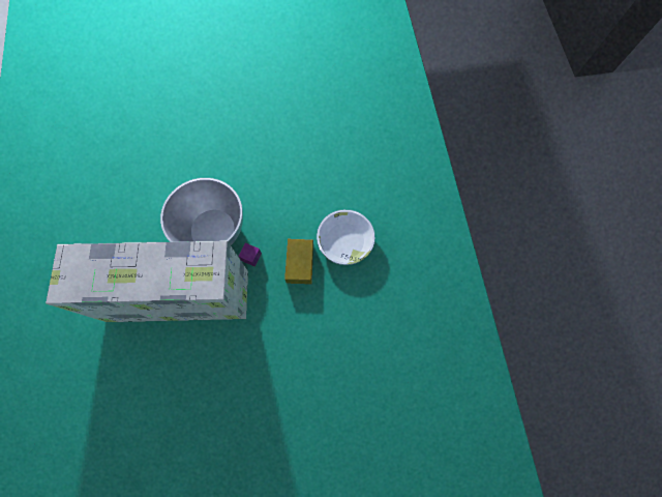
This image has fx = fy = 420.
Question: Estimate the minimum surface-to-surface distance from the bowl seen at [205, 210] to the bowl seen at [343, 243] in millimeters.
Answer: 112 mm

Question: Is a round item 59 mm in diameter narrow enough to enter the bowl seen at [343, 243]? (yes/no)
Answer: yes

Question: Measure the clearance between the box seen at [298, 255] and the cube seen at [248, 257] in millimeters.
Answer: 41 mm

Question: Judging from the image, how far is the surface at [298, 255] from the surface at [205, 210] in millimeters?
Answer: 174 mm

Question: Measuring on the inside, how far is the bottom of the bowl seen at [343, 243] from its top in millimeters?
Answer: 19 mm

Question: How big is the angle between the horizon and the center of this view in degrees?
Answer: 71°

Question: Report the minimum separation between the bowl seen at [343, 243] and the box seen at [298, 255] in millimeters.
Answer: 6 mm

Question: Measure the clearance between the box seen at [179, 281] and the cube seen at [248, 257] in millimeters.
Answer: 11 mm

